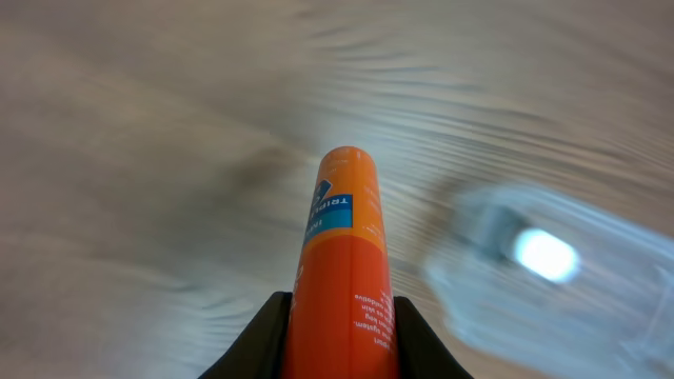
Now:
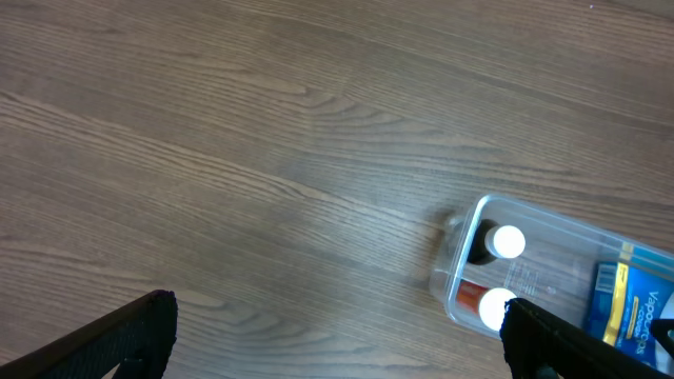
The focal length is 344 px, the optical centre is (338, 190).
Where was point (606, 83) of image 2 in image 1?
out of view
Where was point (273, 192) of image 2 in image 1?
[250, 151]
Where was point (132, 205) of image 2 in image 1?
[55, 155]
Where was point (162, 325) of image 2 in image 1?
on the gripper
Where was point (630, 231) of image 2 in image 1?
[668, 228]
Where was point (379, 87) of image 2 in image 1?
[405, 15]
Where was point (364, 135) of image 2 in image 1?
[378, 82]
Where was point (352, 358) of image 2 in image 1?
hidden
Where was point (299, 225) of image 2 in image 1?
[283, 197]
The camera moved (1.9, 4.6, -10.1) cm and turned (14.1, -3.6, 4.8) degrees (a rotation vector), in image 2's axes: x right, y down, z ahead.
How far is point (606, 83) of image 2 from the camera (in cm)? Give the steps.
In image 1: out of view, so can't triangulate
Depth by eye ≈ 46.4 cm
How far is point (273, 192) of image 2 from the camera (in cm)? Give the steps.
In image 1: (250, 151)
Lens distortion: small
With the camera's turn undone = (250, 151) rotated by (-14.1, 3.6, -4.8) degrees = (273, 243)
Shift in y = 243 - 192 = 51 px
Pixels from centre = 243 - 190 = 53 px
Depth = (focal length * move down - pixels from centre * move ahead) / shift = (344 * 4.6 - 53 * (-10.1)) / 51 = (1582.4 - (-535.3)) / 51 = 2117.7 / 51 = 41.5 cm
